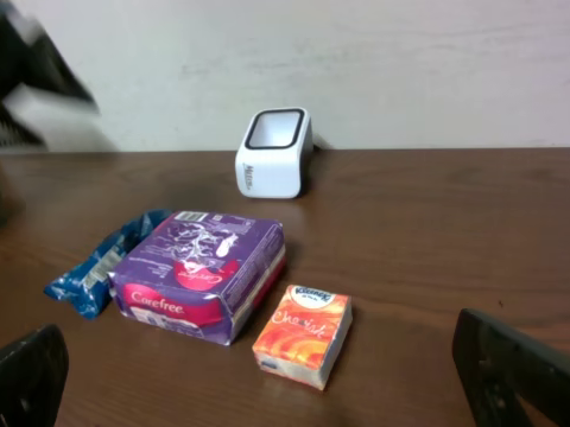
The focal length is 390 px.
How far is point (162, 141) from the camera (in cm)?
75.5
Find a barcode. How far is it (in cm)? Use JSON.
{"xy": [187, 215], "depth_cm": 39.8}
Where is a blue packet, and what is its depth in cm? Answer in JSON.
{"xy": [81, 286], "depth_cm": 36.6}
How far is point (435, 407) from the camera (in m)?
0.243
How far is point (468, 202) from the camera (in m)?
0.431
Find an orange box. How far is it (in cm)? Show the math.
Position in the image: (297, 345)
Endpoints: (284, 376), (320, 290)
Span in pixels = sqrt((320 - 284)^2 + (376 - 290)^2) = 93 px
Physical span: about 7.0 cm
Depth = focal length * physical span / span in pixels = 390 * 7.0 / 93 = 29.4 cm
